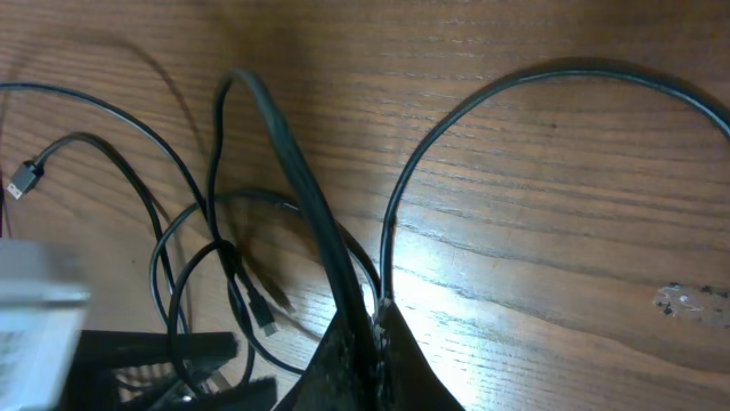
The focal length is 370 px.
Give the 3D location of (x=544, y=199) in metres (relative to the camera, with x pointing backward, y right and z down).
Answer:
(-0.172, 0.085, -0.002)

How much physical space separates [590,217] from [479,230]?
49mm

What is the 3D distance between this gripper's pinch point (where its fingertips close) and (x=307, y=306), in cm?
14.8

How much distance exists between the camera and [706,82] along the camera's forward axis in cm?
14.2

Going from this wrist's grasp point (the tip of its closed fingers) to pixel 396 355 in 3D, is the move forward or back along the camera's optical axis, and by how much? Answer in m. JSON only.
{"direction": "back", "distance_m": 0.029}

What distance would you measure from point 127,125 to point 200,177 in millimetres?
68

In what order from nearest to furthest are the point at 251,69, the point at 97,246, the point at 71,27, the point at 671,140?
1. the point at 671,140
2. the point at 251,69
3. the point at 71,27
4. the point at 97,246

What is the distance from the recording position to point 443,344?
8.20 inches

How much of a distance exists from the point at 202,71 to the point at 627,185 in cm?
23.2

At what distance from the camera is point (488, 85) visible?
0.555 ft

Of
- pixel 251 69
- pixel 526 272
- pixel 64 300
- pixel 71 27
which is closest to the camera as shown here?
pixel 64 300

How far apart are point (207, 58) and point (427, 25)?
0.131 metres

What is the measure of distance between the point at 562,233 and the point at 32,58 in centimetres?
37.2

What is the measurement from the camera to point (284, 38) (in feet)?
0.653

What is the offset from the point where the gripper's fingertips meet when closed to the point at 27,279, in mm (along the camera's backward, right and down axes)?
(-10, -95, -13)

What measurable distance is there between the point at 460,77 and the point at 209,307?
0.227m

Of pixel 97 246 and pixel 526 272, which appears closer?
pixel 526 272

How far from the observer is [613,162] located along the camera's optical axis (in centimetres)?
15.9

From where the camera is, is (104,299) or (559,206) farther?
(104,299)

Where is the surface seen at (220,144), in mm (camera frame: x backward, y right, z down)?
(-229, -87, -37)

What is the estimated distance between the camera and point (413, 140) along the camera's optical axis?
0.615ft

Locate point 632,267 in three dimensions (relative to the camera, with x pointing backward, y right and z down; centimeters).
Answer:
(-16.6, 12.3, 2.9)

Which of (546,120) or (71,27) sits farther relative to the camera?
(71,27)

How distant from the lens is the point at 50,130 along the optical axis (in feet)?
0.930

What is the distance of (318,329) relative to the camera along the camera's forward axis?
0.237 metres

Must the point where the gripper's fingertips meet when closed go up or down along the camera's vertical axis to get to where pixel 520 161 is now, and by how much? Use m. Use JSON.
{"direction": "up", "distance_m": 0.055}

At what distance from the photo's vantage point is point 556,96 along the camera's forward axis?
0.528ft
